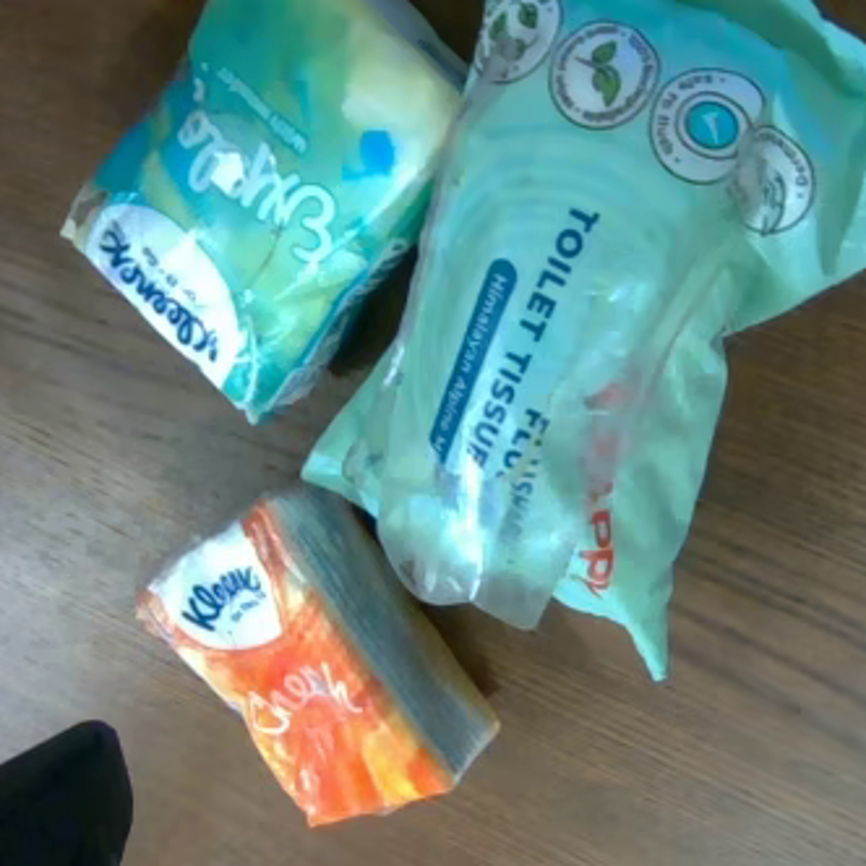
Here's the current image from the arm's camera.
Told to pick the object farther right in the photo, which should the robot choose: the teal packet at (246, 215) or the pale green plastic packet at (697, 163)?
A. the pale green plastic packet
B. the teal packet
A.
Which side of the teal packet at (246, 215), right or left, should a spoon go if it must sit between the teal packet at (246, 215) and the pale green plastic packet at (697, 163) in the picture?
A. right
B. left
A.
